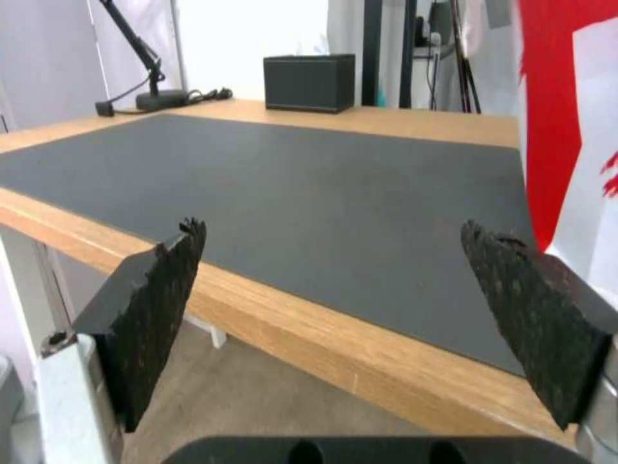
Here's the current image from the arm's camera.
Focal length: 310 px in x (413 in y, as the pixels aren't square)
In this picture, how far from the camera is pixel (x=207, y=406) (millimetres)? about 1233 millimetres
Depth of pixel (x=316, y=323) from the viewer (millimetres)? about 234 millimetres
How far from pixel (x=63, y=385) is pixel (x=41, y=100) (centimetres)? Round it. about 130 centimetres
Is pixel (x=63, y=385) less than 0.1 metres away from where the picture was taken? yes
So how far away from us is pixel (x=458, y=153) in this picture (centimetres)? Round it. about 52 centimetres
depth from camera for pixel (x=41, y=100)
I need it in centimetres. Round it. about 102 centimetres
